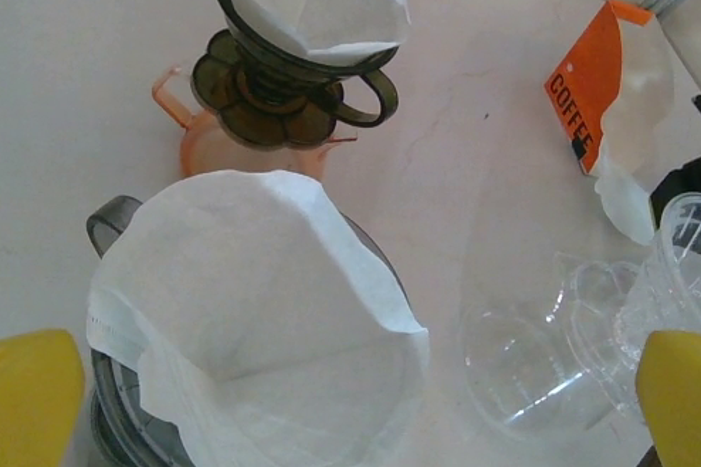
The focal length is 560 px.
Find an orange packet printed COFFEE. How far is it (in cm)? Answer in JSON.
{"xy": [589, 88], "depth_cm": 58.0}
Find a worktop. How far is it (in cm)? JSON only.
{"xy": [10, 95], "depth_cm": 37.3}
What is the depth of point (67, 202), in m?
0.348
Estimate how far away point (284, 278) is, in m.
0.204
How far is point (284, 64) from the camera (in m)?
0.272
